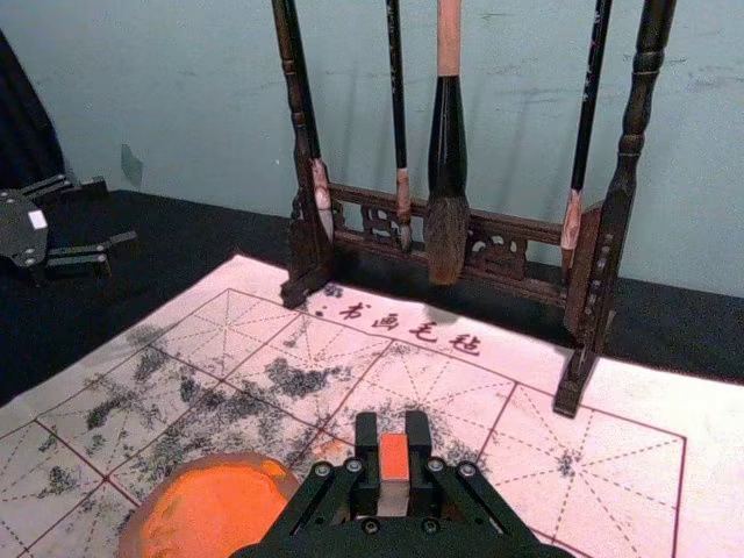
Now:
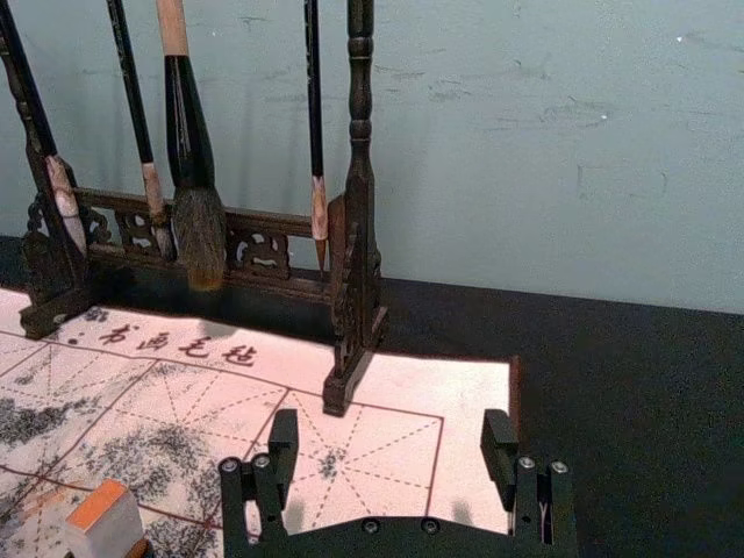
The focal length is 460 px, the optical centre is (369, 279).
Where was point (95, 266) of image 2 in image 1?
[336, 250]
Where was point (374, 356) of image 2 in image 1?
[602, 360]
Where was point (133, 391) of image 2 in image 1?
[377, 366]
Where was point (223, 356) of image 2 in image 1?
[451, 342]
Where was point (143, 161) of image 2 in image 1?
[399, 166]
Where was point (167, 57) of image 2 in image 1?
[441, 78]
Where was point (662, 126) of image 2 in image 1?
out of view
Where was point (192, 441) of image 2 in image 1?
[435, 419]
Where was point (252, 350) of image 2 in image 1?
[476, 340]
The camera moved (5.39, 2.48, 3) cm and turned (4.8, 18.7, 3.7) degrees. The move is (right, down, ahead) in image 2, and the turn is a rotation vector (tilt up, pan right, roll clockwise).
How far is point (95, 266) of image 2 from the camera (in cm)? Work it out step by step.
In image 1: (336, 250)
Lens distortion: small
Corrected for the turn = (336, 250) rotated by (-4.8, -18.7, -3.7) degrees = (175, 296)
Parallax in x = 175 − 95 = 80 px
Pixels from centre = 175 − 369 = -194 px
Depth = (focal length × move right − pixels from centre × move ahead) ÷ parallax = (460 × 5.39 − (-194) × 3) ÷ 80 = (2479.4 − (-582)) ÷ 80 = 3061.4 ÷ 80 = 38.3 cm
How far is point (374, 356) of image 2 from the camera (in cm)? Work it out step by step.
In image 1: (602, 360)
Lens distortion: small
Corrected for the turn = (602, 360) rotated by (-4.8, -18.7, -3.7) degrees = (443, 381)
Parallax in x = 443 − 374 = 69 px
Pixels from centre = 443 − 369 = 74 px
Depth = (focal length × move right − pixels from centre × move ahead) ÷ parallax = (460 × 5.39 − 74 × 3) ÷ 69 = (2479.4 − 222) ÷ 69 = 2257.4 ÷ 69 = 32.7 cm
